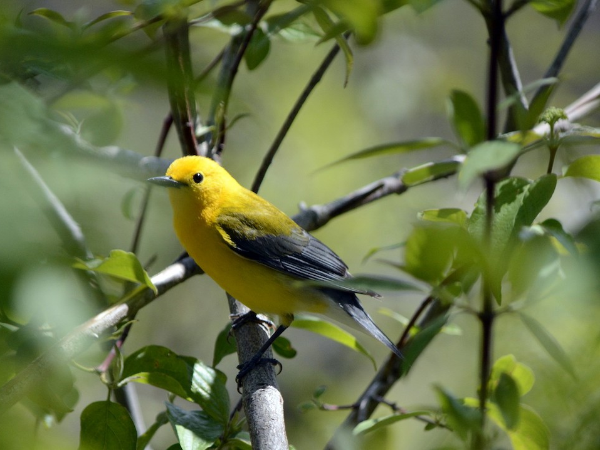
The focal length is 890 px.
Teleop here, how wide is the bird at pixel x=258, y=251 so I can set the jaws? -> 4.2 centimetres wide.
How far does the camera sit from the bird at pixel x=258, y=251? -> That's 38.7 centimetres.
